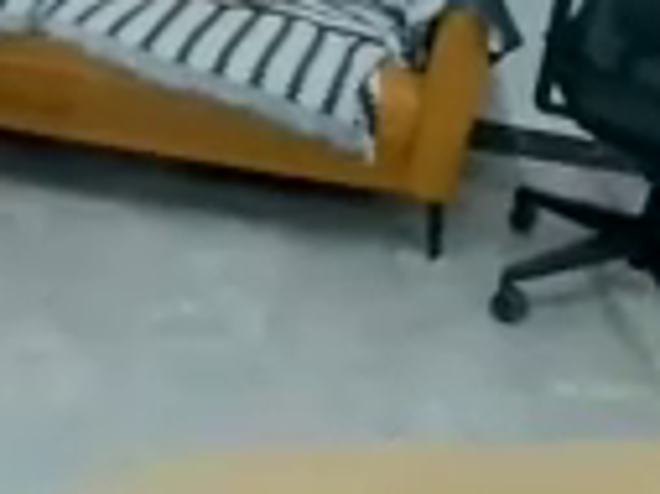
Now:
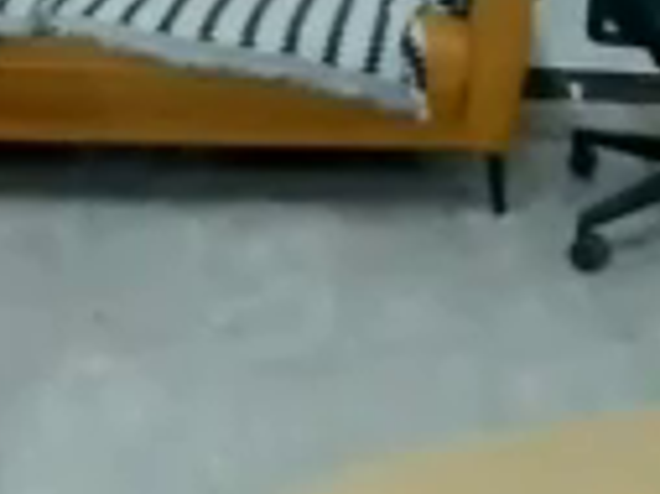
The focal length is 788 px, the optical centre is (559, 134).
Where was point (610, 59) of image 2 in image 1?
[557, 127]
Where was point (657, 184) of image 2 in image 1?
[584, 249]
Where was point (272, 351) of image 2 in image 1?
[200, 353]
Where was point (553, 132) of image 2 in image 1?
[500, 184]
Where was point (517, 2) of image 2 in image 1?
[470, 67]
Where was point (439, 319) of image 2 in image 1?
[356, 346]
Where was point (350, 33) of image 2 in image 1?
[314, 74]
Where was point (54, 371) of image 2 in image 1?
[1, 343]
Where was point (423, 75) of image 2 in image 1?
[374, 122]
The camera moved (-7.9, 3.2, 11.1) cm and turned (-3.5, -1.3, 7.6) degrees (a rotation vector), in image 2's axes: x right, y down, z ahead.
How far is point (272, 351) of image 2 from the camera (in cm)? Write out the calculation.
In image 1: (200, 353)
Lens distortion: too large to triangulate
Estimated depth: about 106.6 cm
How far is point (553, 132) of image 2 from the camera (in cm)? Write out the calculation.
In image 1: (500, 184)
Lens distortion: small
Without the rotation = (500, 184) rotated by (3.5, 1.3, -7.6) degrees = (522, 142)
Disparity in x = 522 - 553 = -31 px
Pixels from centre = 522 - 559 = -37 px
Depth = (focal length * move right - pixels from centre * move ahead) / disparity = (788 * (-7.9) - (-37) * 11.1) / (-31) = (-6225.2 - (-410.7)) / (-31) = -5814.5 / (-31) = 187.6 cm
